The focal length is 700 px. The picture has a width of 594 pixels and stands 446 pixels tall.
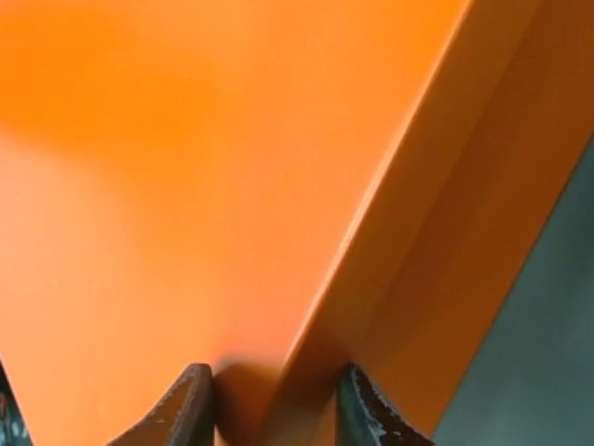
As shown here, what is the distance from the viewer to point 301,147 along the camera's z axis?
12.5cm

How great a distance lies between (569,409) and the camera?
15.6 centimetres

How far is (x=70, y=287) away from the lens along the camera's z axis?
0.669ft

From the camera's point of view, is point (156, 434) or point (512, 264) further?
point (512, 264)

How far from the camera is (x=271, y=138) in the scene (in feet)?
0.432

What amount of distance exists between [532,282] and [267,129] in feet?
0.249

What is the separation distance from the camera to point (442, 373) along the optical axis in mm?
166

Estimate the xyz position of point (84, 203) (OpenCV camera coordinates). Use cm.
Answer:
(-5.9, -0.5, 19.7)

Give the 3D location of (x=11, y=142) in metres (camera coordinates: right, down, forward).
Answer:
(-0.100, -0.028, 0.249)

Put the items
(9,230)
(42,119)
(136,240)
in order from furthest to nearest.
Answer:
(9,230), (42,119), (136,240)

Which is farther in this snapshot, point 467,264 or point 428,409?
point 428,409

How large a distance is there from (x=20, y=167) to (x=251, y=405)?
5.89 inches

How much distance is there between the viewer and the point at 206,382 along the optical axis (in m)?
0.129

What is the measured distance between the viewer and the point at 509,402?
17.0 cm

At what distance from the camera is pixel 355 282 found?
0.120 m

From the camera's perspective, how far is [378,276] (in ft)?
0.400

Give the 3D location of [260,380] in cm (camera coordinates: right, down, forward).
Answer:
(-0.7, 3.0, 13.0)

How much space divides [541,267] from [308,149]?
7.2cm

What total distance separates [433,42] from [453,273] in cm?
5.6

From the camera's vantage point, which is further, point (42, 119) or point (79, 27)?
point (42, 119)

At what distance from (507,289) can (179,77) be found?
0.290ft

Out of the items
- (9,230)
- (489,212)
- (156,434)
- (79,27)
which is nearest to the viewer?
(156,434)

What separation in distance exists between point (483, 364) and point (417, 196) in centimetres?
7.9
